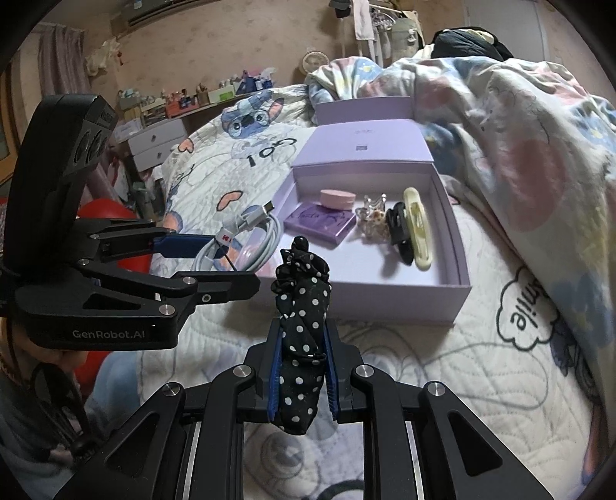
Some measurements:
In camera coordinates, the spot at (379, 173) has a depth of 326 mm.
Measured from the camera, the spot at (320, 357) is 94 mm away.
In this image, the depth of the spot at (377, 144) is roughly 344 mm.
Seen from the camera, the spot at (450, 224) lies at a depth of 223 mm.
